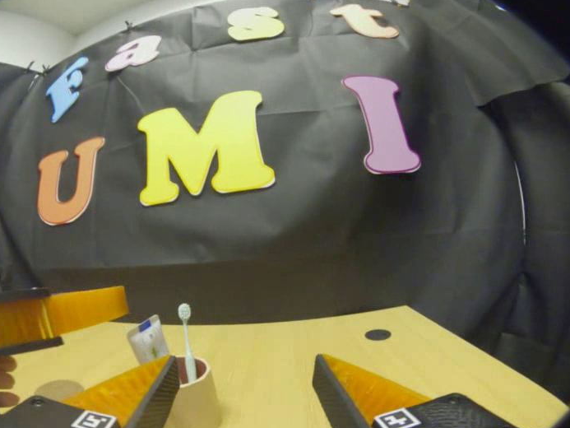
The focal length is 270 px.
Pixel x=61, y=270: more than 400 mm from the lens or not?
yes
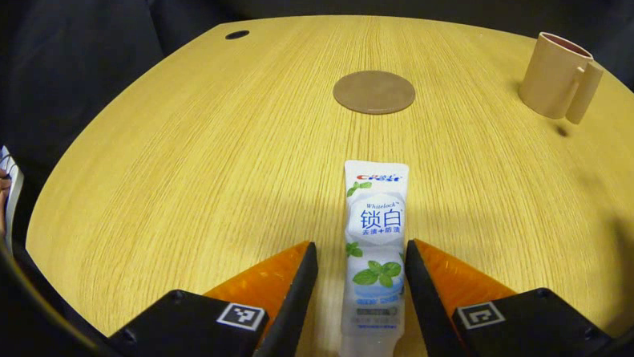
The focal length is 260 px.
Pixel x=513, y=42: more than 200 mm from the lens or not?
yes
